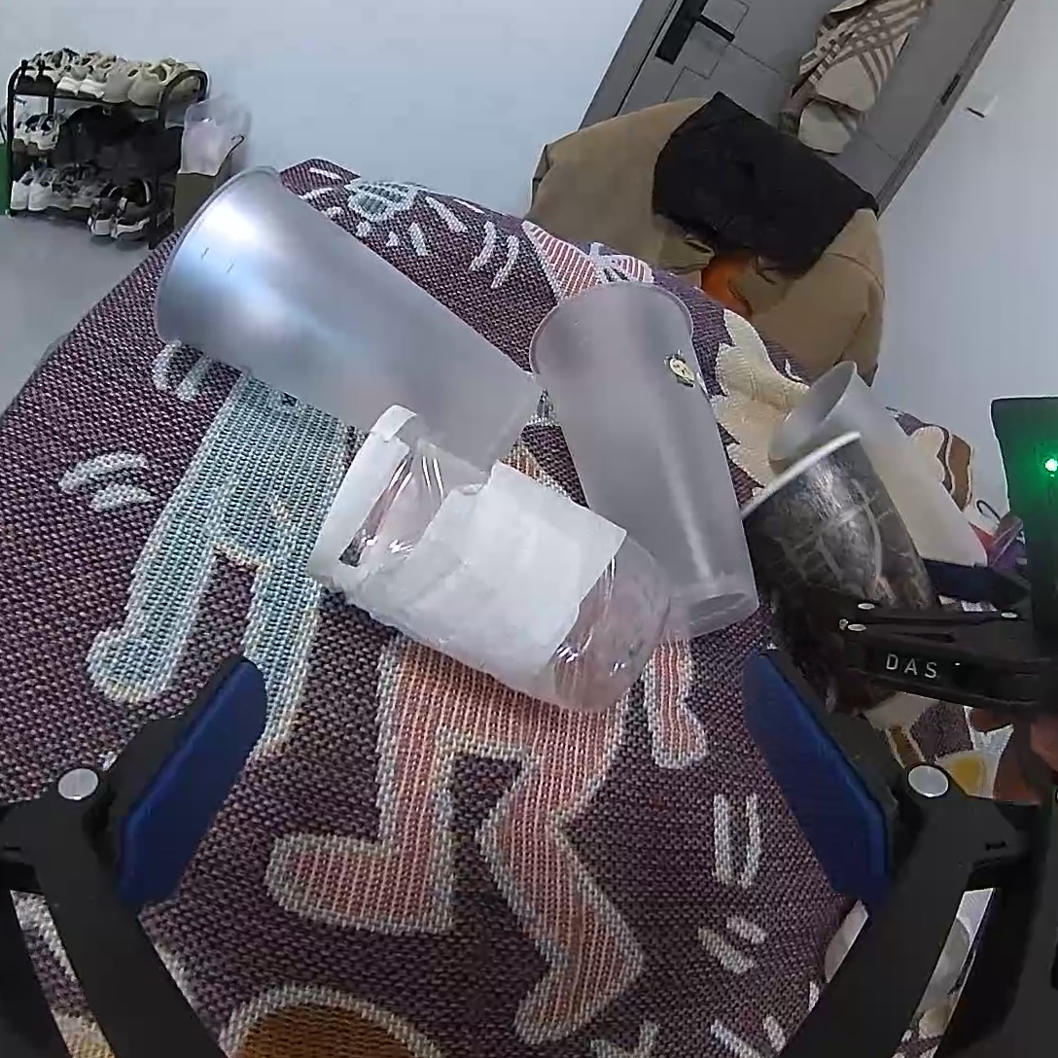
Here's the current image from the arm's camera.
Q1. How far is the woven cloth at (455, 900) from the cup at (266, 286)?
[a] 9 inches
[b] 20 inches
[c] 13 inches
[d] 6 inches
A1. a

Q2. 5 inches: is the small jar wider than that?
[a] No
[b] Yes
A2. a

Q3. For this image, determine the depth of the small jar.
[a] 3 inches
[b] 7 inches
A3. b

Q4. What's the z-distance of the cup at (266, 286) from the camera?
[a] 4 inches
[b] 8 inches
A4. b

Q5. How long is it, the small jar?
[a] 8 inches
[b] 15 inches
[c] 2 inches
[d] 4 inches
A5. d

